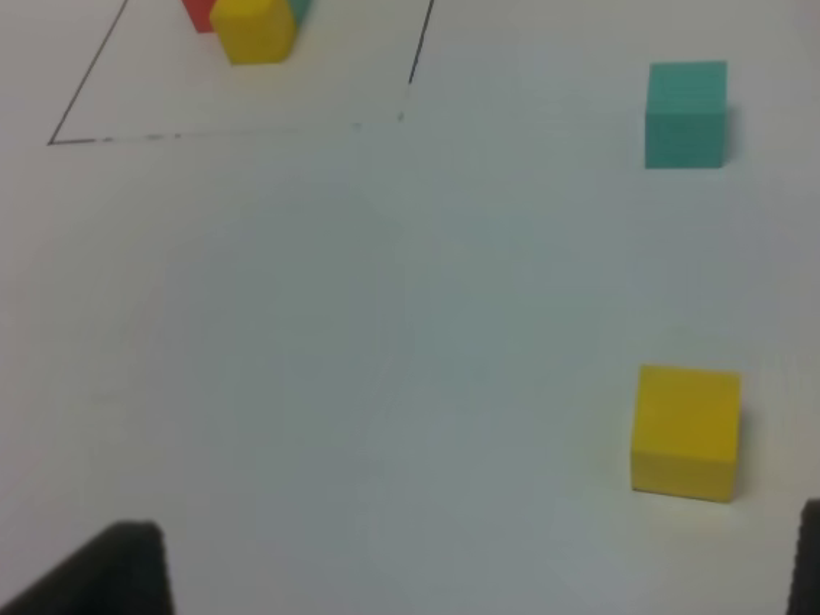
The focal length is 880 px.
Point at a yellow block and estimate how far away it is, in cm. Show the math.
Location: (253, 20)
Edges: (213, 23), (294, 23)
Apparent size = 294 - 213 = 81 px
Actual size ≈ 5.5 cm
Distance from the camera = focal length * actual size / apparent size = 880 * 5.5 / 81 = 59.8 cm
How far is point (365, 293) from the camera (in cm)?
47.5
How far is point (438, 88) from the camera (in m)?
0.57
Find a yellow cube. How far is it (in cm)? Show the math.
Location: (687, 421)
Edges: (680, 495), (691, 369)
Apparent size = sqrt((691 - 680)^2 + (495 - 369)^2) = 126 px
Actual size ≈ 5.2 cm
Distance from the camera = focal length * actual size / apparent size = 880 * 5.2 / 126 = 36.3 cm
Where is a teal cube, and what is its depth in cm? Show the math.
Location: (687, 103)
Edges: (686, 62), (686, 168)
Apparent size = 168 - 62 = 106 px
Actual size ≈ 5.5 cm
Distance from the camera = focal length * actual size / apparent size = 880 * 5.5 / 106 = 45.7 cm
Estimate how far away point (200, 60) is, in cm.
63.5
